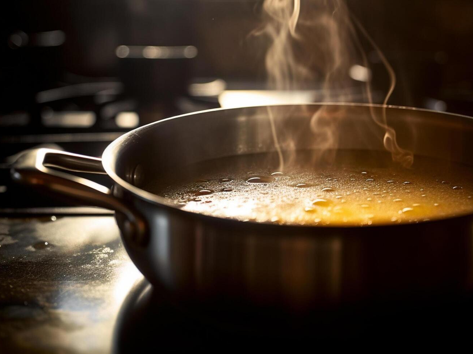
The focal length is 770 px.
From the camera, how far is the stainless steel pan near (307, 249)?
A: 25.8 cm
B: 67.1 cm
C: 16.0 cm
D: 41.6 cm

D

Camera-to-pan handle range?
A: 101.2 cm
B: 46.2 cm
C: 21.1 cm
D: 221.3 cm

B

